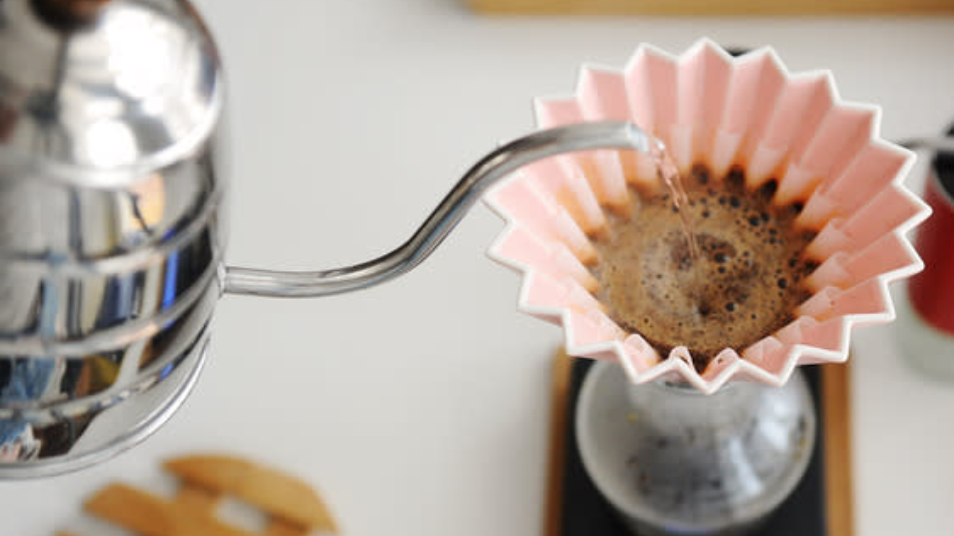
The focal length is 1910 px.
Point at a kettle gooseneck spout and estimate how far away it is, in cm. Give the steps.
Pixel: (438, 216)
Edges: (228, 290), (632, 124)
Apparent size = √((632 - 228)² + (290 - 124)²) = 437 px
Actual size ≈ 13.0 cm
Depth = focal length × actual size / apparent size = 1910 × 13.0 / 437 = 56.8 cm
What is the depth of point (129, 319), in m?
0.527
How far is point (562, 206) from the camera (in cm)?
62.7
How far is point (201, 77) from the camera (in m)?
0.499
